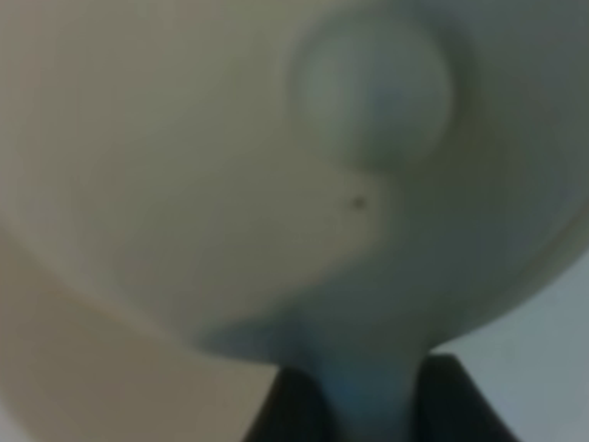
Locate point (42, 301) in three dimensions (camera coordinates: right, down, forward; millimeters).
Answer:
(-58, 18, 221)

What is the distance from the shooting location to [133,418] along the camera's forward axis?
9.34 inches

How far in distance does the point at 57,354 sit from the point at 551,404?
0.144 meters

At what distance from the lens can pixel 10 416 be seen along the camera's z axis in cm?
23.1

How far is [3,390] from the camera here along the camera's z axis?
0.227 meters

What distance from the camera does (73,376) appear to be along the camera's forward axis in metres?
0.229

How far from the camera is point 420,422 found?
0.104 metres

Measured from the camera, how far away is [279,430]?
0.322 ft

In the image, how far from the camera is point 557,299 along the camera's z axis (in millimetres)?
265

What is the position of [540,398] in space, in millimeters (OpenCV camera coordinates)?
(72, 52, 278)

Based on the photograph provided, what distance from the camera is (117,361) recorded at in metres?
0.230

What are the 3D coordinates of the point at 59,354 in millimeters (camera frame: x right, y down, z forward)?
(-55, 31, 226)

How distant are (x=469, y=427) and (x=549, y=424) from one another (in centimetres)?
19.9

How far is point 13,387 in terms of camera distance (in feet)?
0.747
